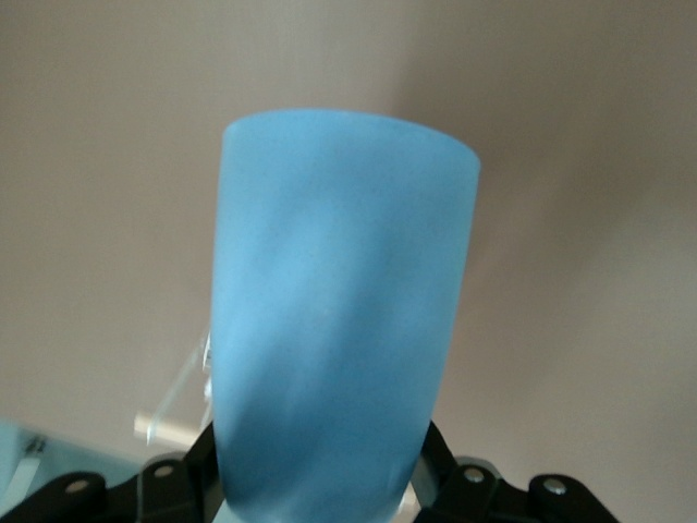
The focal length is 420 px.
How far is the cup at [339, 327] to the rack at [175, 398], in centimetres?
51.2 cm.
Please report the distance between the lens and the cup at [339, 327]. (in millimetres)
108 mm.
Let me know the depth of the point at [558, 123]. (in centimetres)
39.4 cm.
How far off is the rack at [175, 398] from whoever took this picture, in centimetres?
54.2 cm.
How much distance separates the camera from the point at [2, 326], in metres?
0.499 m.
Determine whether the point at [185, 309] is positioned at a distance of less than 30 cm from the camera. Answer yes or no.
No.
